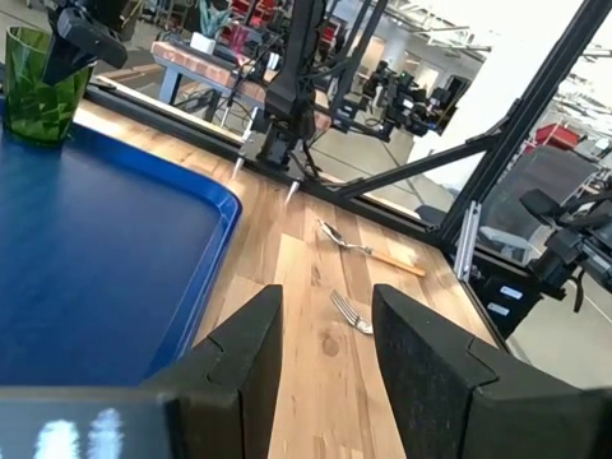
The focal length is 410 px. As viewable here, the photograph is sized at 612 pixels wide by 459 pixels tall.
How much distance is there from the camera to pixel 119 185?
0.496m

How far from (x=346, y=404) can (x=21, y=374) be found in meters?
0.236

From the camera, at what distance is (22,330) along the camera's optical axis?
0.879 ft

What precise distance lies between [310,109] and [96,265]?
0.467 metres

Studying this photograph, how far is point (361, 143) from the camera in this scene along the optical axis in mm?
4293

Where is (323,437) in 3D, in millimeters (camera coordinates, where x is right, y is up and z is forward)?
(13, -154, 303)

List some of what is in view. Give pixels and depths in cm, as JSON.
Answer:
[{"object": "tray floor", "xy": [27, 211], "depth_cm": 37.8}]

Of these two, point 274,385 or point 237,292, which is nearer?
point 274,385

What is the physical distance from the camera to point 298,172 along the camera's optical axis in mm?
766

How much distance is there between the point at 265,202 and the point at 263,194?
0.088 feet

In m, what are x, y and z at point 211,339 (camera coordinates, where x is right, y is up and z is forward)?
(-0.017, -0.020, 0.073)

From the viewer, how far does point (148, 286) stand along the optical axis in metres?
0.362

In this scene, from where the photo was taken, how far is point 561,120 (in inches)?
174.64

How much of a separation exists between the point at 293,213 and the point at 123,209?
275 mm

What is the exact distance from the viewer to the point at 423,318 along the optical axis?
0.085m

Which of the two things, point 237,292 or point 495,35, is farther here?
point 495,35

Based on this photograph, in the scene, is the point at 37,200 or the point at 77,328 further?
the point at 37,200

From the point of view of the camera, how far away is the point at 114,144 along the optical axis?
546 millimetres
